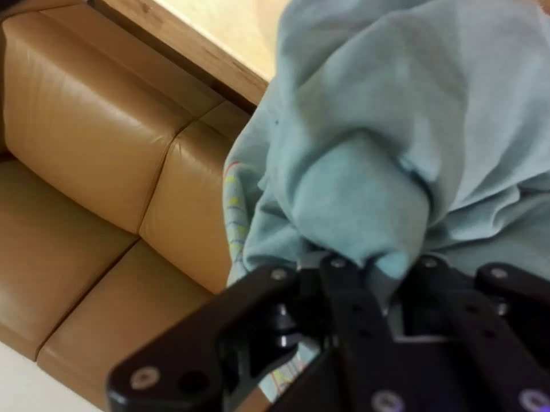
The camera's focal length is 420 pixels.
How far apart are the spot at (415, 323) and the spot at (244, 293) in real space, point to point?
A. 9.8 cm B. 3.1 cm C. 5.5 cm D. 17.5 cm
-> C. 5.5 cm
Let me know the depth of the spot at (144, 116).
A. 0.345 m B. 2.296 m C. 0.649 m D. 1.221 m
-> D. 1.221 m
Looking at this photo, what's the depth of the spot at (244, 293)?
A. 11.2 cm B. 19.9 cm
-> A. 11.2 cm
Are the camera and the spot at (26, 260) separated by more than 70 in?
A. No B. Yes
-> A. No
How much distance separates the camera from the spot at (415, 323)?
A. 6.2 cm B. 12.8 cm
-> B. 12.8 cm
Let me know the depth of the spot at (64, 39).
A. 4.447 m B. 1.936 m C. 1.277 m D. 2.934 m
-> C. 1.277 m
